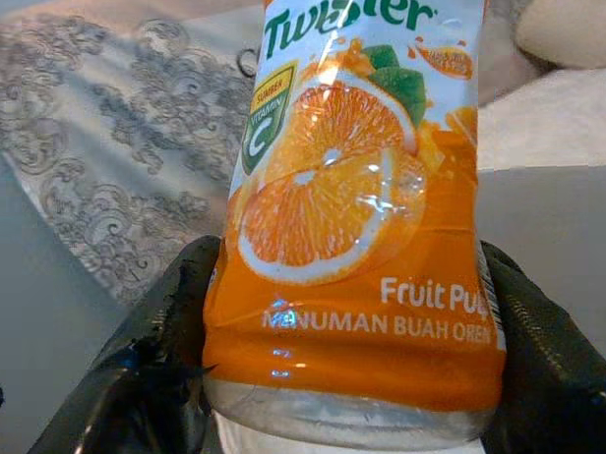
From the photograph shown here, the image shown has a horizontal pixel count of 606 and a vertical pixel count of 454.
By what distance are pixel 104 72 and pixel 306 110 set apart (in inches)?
30.29

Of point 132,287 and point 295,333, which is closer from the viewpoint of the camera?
point 295,333

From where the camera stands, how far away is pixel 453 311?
2.41 inches

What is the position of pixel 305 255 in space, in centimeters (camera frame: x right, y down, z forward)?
(0.0, 0.4, 6.3)

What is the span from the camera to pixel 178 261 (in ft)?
0.253

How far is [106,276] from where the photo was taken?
671mm

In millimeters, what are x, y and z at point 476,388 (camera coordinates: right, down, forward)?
(26, 25, 61)

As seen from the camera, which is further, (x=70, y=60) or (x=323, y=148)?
(x=70, y=60)

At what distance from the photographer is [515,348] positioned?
0.213 ft

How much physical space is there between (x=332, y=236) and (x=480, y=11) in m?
0.057

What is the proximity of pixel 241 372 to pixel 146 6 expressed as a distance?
0.843 metres

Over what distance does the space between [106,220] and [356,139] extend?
70.6 centimetres

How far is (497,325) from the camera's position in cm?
6.7

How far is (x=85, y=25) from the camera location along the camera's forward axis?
0.706 m

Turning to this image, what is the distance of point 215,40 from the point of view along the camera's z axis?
77.3 cm

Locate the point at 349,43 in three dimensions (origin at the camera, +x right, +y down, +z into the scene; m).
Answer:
(0.008, -0.034, 0.073)

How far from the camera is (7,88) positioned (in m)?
0.663

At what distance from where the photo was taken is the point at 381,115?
7.0 centimetres

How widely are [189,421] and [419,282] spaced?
0.140 feet

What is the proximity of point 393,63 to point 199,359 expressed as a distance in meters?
0.062
